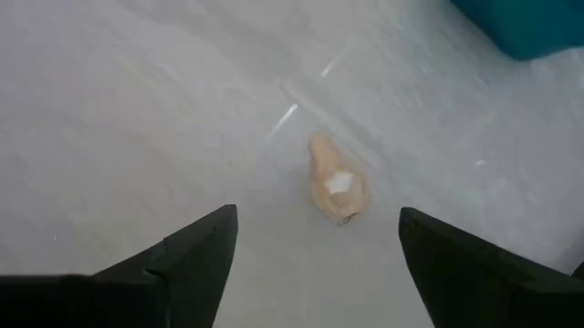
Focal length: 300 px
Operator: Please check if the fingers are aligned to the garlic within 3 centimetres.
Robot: no
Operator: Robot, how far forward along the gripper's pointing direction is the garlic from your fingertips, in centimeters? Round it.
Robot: 12 centimetres.
